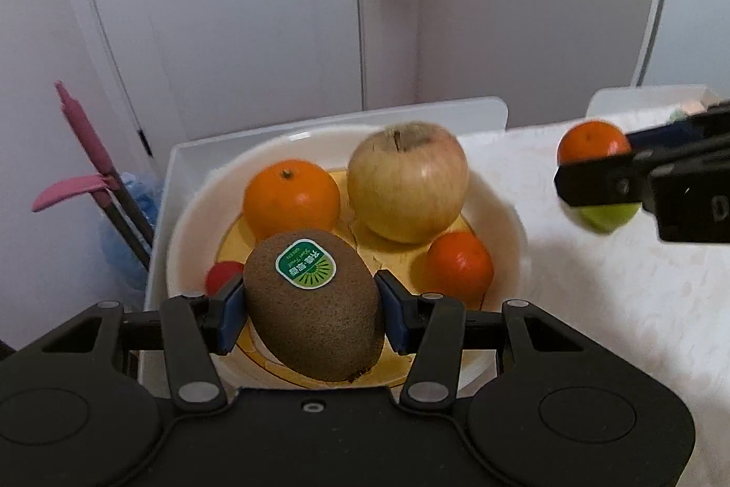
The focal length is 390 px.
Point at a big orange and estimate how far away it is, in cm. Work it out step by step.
Position in the image: (294, 193)
Endpoints: (243, 205), (339, 191)
Span in pixels = √((339 − 243)² + (205 − 191)²) = 97 px
True span ≈ 5.7 cm
Distance from the camera = focal length × true span ÷ span in pixels = 390 × 5.7 ÷ 97 = 22.9 cm
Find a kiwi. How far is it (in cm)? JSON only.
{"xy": [320, 325], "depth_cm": 11.9}
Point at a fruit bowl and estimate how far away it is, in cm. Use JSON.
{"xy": [210, 231], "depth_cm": 23.5}
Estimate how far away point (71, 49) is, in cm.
87.8
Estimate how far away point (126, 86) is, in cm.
110.5
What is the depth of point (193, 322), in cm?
8.9
